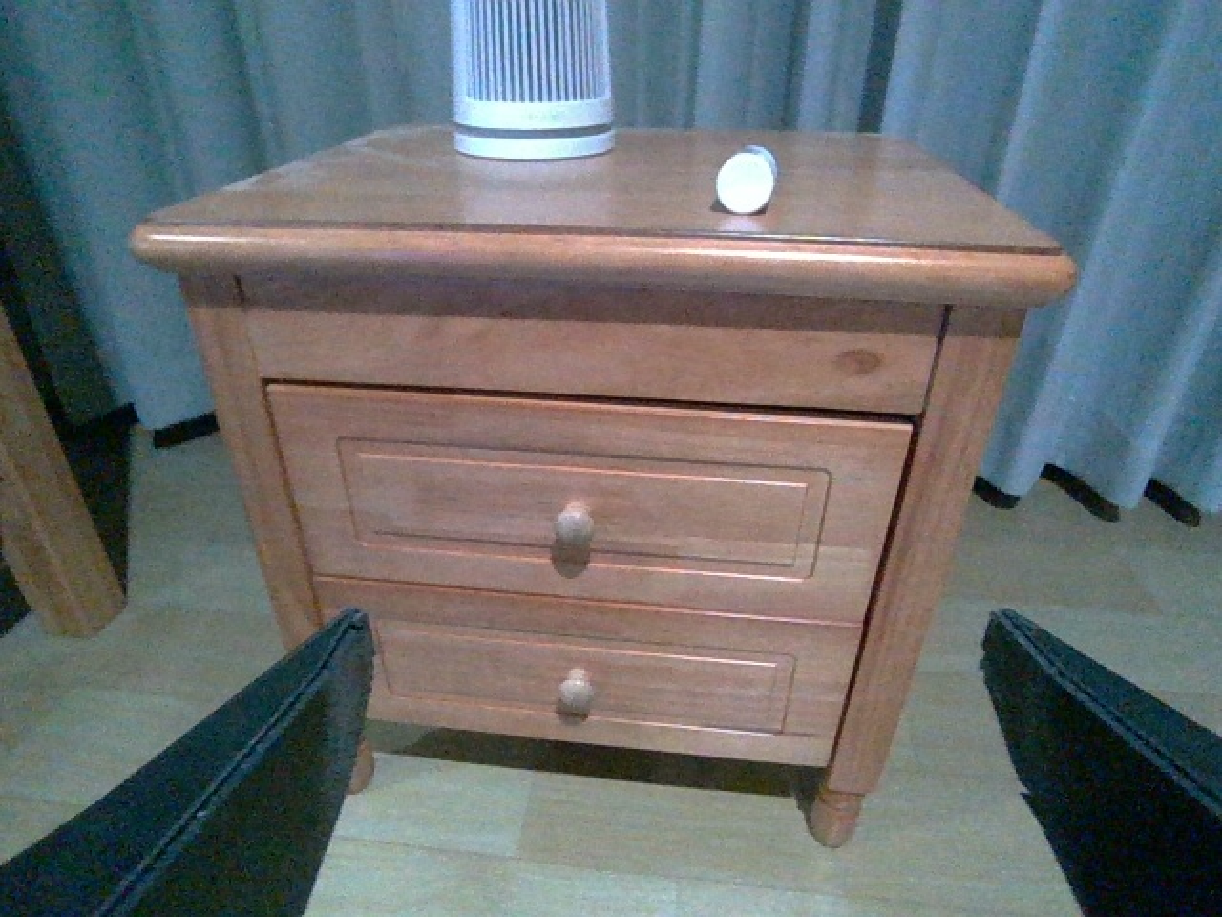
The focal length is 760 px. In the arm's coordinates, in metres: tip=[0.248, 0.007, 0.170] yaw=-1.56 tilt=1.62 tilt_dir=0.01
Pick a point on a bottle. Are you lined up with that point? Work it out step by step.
Bottle: pixel (745, 176)
Going straight down, the gripper lands: below the image
Gap right in the image ~ 0.062 m
Gap up in the image ~ 0.340 m
Image right, in the arm's axes = (cos(yaw), sin(yaw)) = (cos(-1.56), sin(-1.56)) = (0.011, -1.000)
Image up, in the arm's axes = (-sin(yaw), cos(yaw)) = (1.000, 0.011)
Move = gap right * image right + gap up * image up = 0.062 * (0.011, -1.000) + 0.340 * (1.000, 0.011) = (0.341, -0.058) m
Goal = tip + move = (0.248, 0.007) + (0.341, -0.058) = (0.589, -0.051) m
Length of the move = sqrt(0.341**2 + (-0.058)**2) = 0.346 m
Lined up (within 0.02 m)? 0.346 >= 0.02, so no
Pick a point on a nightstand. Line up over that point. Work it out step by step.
Nightstand: pixel (594, 237)
Going straight down, the gripper lands: below the image
Gap right in the image ~ -0.017 m
Gap up in the image ~ 0.304 m
Image right, in the arm's axes = (cos(yaw), sin(yaw)) = (cos(-1.56), sin(-1.56)) = (0.011, -1.000)
Image up, in the arm's axes = (-sin(yaw), cos(yaw)) = (1.000, 0.011)
Move = gap right * image right + gap up * image up = -0.017 * (0.011, -1.000) + 0.304 * (1.000, 0.011) = (0.304, 0.020) m
Goal = tip + move = (0.248, 0.007) + (0.304, 0.020) = (0.552, 0.027) m
Length of the move = sqrt(0.304**2 + 0.020**2) = 0.305 m
Lined up before the move (within 0.02 m)? 0.305 >= 0.02, so no
